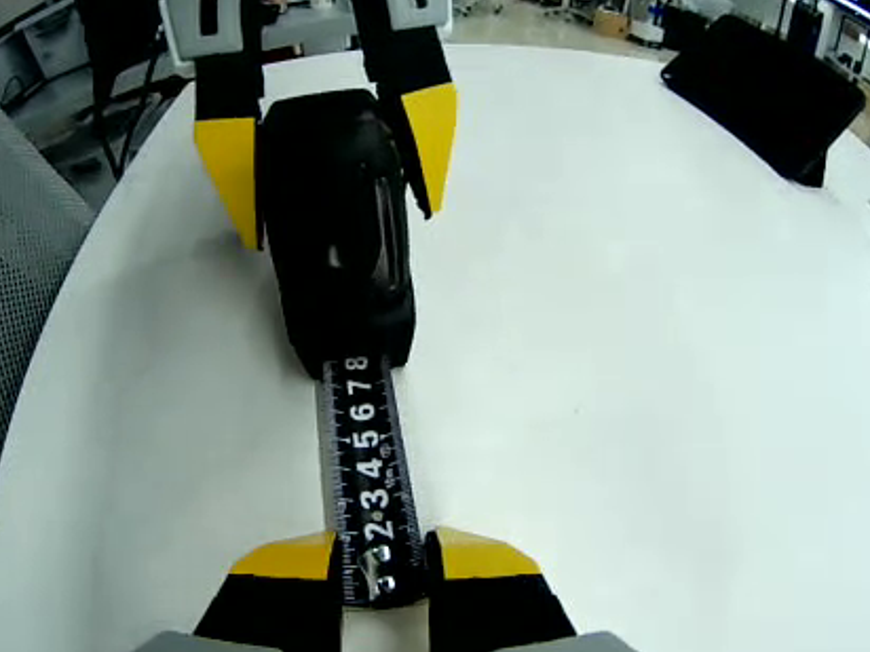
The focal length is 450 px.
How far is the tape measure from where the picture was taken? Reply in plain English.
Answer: The camera sees the tape measure at a depth of 0.139 m.
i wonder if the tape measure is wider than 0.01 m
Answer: yes
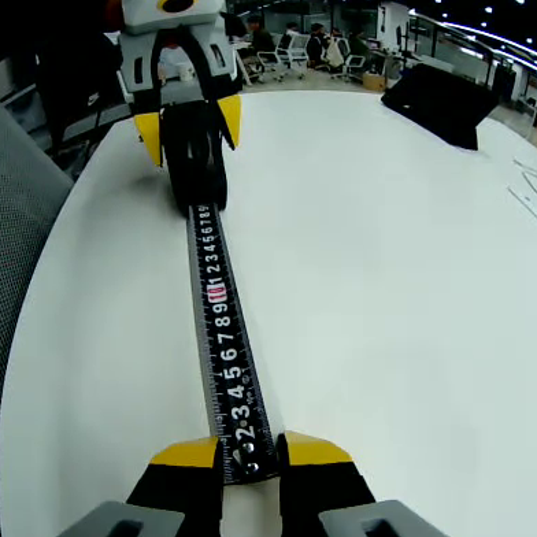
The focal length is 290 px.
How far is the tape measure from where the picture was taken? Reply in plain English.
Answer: The camera sees the tape measure at a depth of 0.132 m.
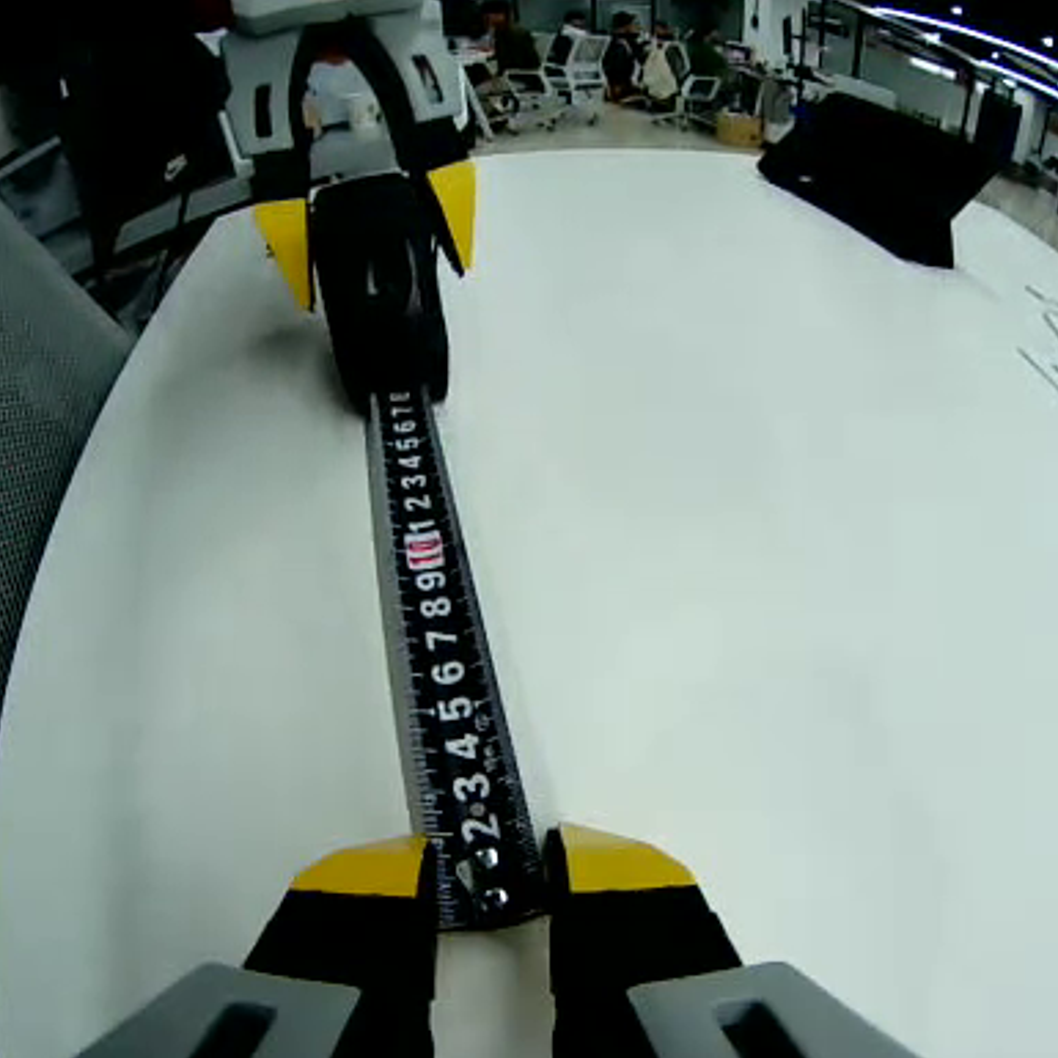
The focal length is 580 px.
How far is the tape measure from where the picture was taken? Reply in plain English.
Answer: The camera sees the tape measure at a depth of 0.123 m.
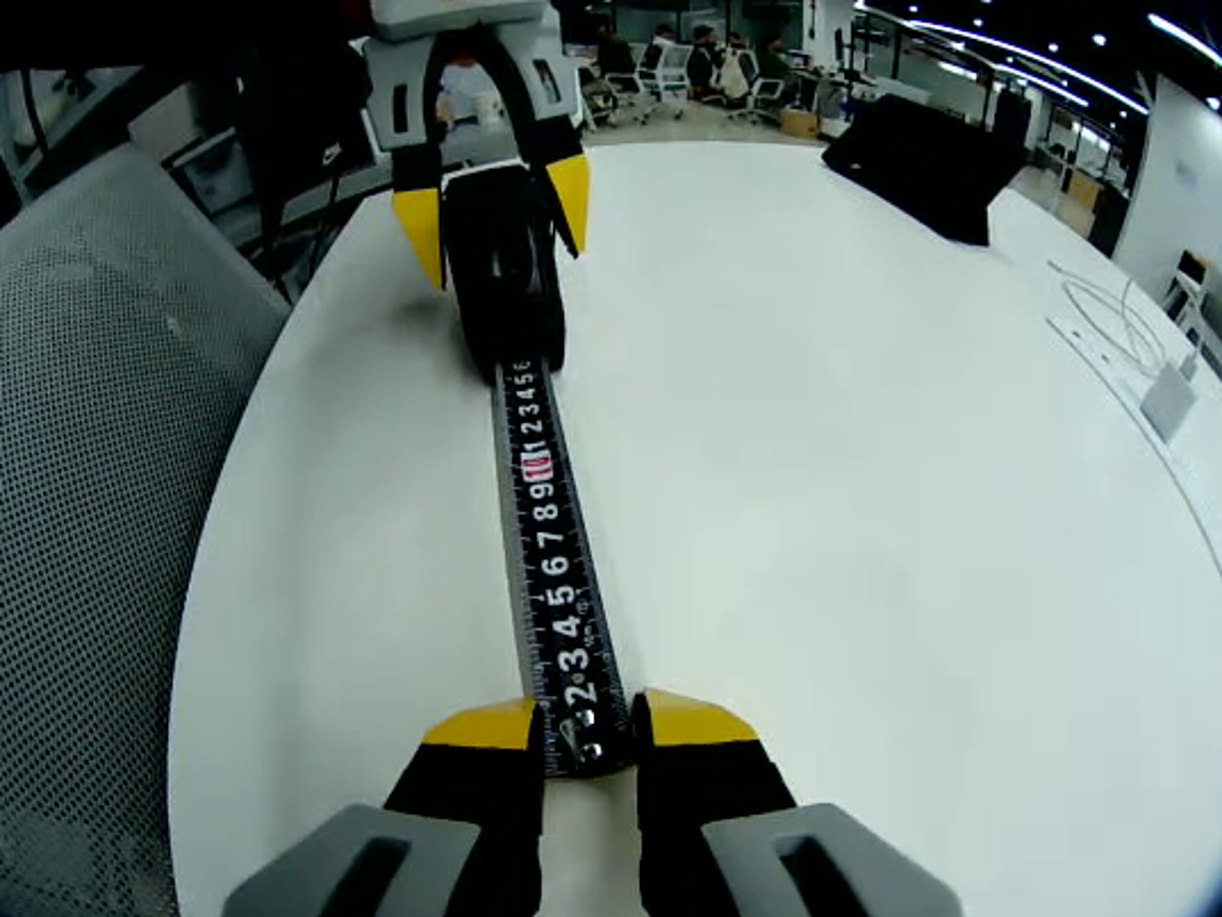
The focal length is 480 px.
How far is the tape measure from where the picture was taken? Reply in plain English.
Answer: The camera sees the tape measure at a depth of 0.120 m.
